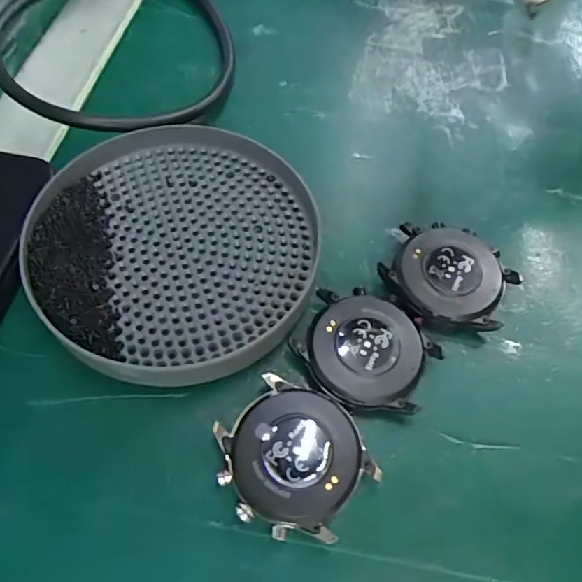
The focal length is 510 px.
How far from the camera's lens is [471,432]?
0.186 meters

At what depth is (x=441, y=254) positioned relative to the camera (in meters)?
0.210

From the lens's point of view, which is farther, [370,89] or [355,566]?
[370,89]

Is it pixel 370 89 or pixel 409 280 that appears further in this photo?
pixel 370 89

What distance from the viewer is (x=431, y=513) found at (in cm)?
17.4

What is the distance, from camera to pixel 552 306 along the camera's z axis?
0.212m

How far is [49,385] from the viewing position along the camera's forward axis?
0.187 meters

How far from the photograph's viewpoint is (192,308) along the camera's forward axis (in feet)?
0.648

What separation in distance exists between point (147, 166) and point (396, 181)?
0.115 m

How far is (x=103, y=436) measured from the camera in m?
0.181

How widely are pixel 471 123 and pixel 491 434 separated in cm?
16.1

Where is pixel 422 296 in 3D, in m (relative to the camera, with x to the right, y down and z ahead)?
(0.052, 0.002, 0.202)

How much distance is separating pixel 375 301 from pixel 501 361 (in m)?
0.055

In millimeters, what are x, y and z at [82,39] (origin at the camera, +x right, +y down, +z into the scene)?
(-115, -139, 283)

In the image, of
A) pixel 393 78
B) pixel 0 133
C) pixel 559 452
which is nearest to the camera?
pixel 559 452

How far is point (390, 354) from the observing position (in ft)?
0.616

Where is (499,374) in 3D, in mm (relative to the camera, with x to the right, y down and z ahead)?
(81, 32, 198)

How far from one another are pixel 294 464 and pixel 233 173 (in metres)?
0.129

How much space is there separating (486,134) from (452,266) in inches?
3.75

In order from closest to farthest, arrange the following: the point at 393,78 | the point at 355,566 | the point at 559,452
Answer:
the point at 355,566, the point at 559,452, the point at 393,78

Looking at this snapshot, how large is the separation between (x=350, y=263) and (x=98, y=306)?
0.103 m

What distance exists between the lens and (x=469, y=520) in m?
0.173

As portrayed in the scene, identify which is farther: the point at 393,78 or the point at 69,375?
the point at 393,78
